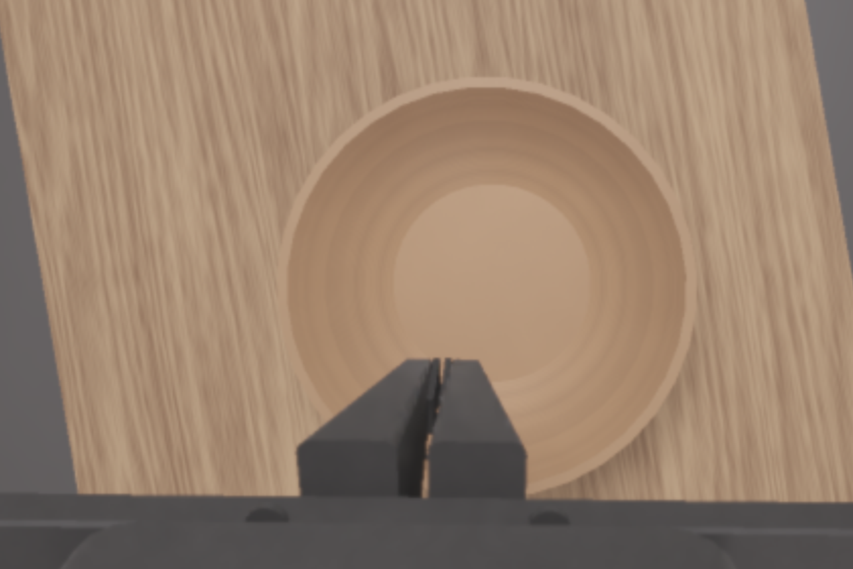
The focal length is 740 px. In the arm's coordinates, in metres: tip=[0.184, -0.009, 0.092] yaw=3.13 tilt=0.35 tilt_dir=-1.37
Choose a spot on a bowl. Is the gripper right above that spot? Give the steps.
Bowl: pixel (494, 265)
Where the gripper would land: (485, 325)
Error right in the image ≈ 0.002 m
Error up in the image ≈ 0.020 m
Image right, in the arm's axes = (cos(yaw), sin(yaw)) = (cos(3.13), sin(3.13)) = (-1.000, 0.012)
Image up, in the arm's axes = (-sin(yaw), cos(yaw)) = (-0.012, -1.000)
Move = error right × image right + error up × image up = 0.002 × (-1.000, 0.012) + 0.020 × (-0.012, -1.000) = (-0.002, -0.020) m
Target = tip + move = (0.184, -0.009) + (-0.002, -0.020) = (0.182, -0.029) m
Length of the move = √((-0.002)² + (-0.020)²) = 0.02010 m
Lined up (within 0.02 m)? 0.02010 ≥ 0.02, so no
